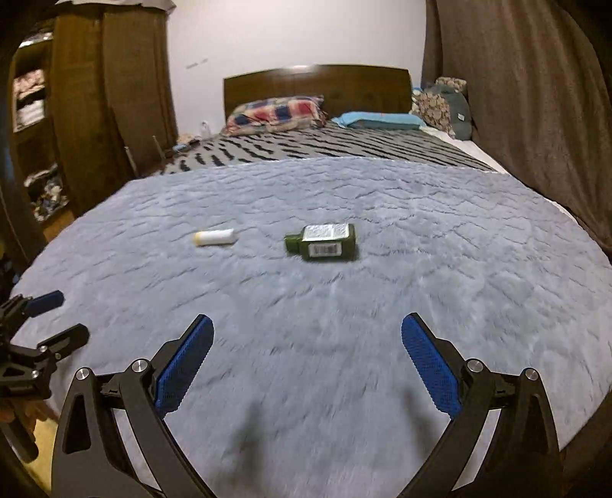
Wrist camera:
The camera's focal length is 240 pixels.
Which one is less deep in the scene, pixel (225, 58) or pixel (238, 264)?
pixel (238, 264)
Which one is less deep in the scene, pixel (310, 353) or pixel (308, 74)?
pixel (310, 353)
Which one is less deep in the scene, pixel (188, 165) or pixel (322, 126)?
pixel (188, 165)
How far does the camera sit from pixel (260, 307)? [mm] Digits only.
214
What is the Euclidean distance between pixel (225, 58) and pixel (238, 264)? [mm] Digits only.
2024
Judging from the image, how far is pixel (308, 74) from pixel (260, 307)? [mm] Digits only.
1839
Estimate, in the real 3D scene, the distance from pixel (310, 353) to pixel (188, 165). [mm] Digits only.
999
